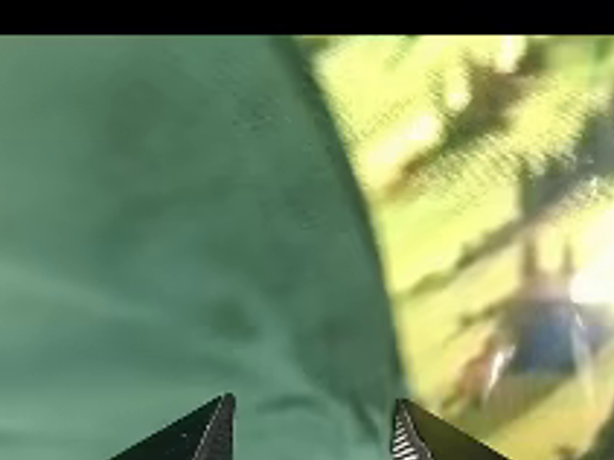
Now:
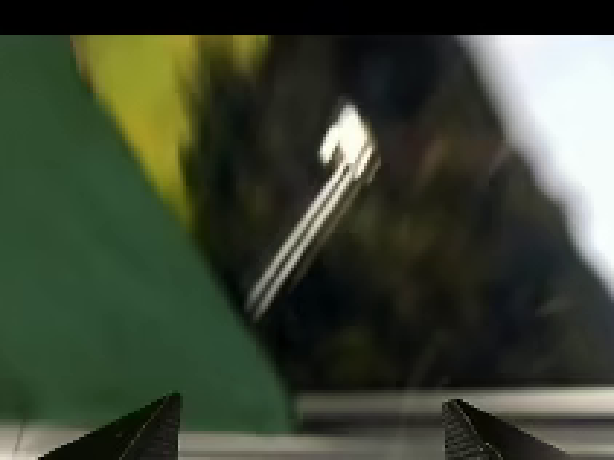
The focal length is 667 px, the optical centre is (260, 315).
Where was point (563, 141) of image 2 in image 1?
out of view
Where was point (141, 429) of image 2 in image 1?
on the gripper
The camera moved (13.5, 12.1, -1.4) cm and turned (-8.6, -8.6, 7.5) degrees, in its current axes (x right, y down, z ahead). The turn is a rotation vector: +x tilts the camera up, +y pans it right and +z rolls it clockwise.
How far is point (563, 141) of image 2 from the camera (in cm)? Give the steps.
Match in image 1: out of view, so can't triangulate
Estimated depth ≈ 18.6 cm
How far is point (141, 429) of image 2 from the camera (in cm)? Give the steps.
Match in image 1: it moves with the camera, so can't triangulate
Estimated depth ≈ 14.1 cm
